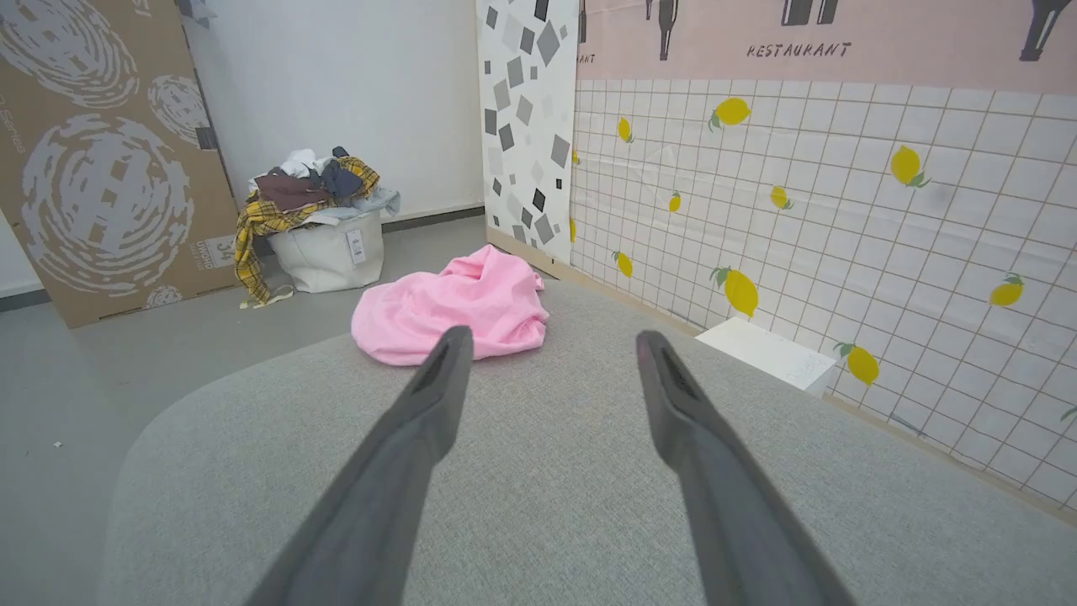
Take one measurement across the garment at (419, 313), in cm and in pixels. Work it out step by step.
Physical size ~ 19.7 cm
Edge pixels: (351, 325), (536, 293)
Size in the image = sqrt((536 - 351)**2 + (325 - 293)**2) = 188 px
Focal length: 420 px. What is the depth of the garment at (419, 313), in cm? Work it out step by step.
Distance = focal length * physical size / size in the image = 420 * 19.7 / 188 = 44.0 cm
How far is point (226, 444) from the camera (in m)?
0.33
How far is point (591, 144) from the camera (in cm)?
114.7
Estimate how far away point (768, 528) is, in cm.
6.0
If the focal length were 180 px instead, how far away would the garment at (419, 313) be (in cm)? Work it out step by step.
Distance = focal length * physical size / size in the image = 180 * 19.7 / 188 = 18.9 cm
